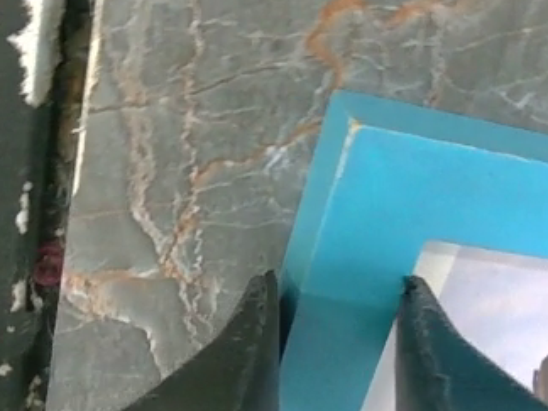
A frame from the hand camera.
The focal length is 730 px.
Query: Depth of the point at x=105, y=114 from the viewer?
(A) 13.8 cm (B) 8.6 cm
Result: (A)
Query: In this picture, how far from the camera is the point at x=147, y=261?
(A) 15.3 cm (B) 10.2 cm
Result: (A)
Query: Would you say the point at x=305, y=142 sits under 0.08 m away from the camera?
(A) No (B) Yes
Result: (A)
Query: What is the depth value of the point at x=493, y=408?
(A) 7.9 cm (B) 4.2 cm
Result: (A)
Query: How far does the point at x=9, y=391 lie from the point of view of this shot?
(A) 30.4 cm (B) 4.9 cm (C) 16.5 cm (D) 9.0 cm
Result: (C)
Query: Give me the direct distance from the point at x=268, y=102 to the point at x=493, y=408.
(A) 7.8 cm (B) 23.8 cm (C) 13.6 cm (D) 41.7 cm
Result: (A)
